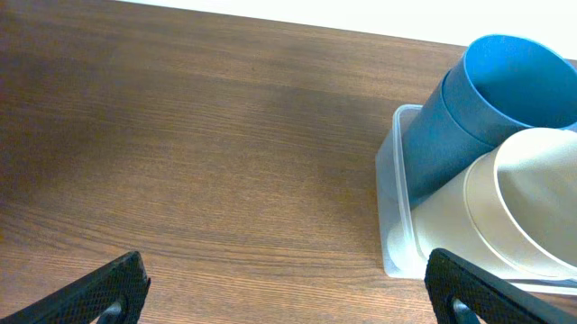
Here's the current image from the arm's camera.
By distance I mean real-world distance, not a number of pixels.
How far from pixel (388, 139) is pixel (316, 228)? 13.8 cm
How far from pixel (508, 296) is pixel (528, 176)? 19.9 cm
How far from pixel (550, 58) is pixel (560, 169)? 9.6 cm
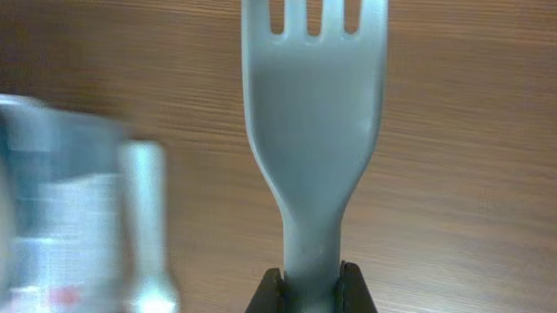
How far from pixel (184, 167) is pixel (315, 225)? 22.6 cm
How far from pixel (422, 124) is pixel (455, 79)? 3.9 cm
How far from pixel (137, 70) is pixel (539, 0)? 30.4 cm
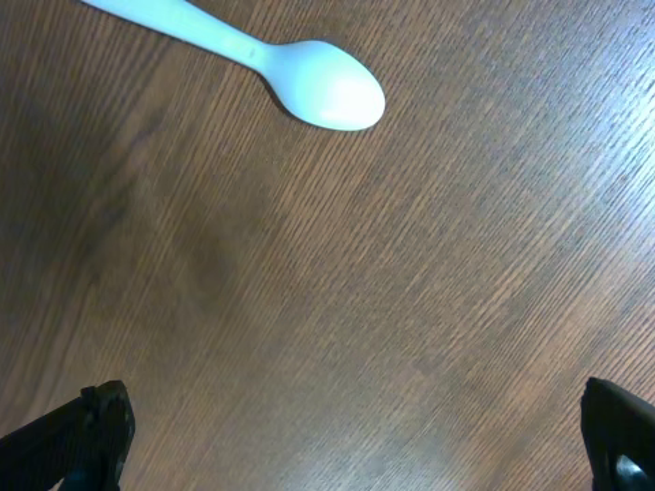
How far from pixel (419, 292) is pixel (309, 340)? 6.4 cm
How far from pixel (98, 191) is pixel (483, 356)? 21.4 cm
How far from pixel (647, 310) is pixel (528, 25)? 14.3 cm
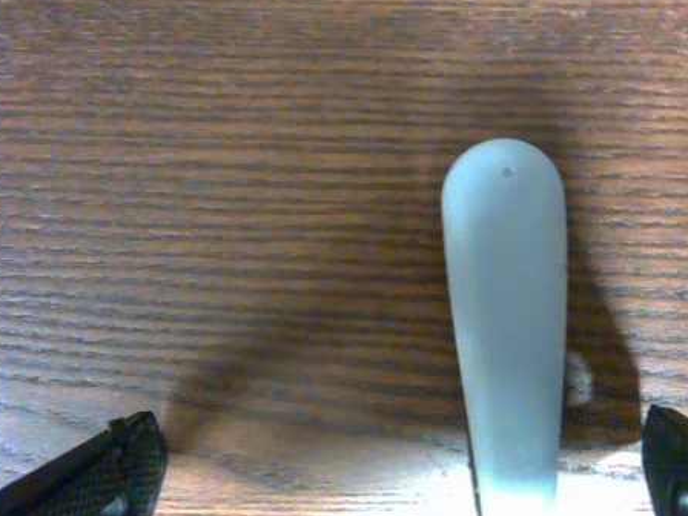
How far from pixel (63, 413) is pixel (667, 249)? 12.2 cm
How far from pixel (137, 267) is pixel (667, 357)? 10.5 cm
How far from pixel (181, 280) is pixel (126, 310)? 1.2 cm
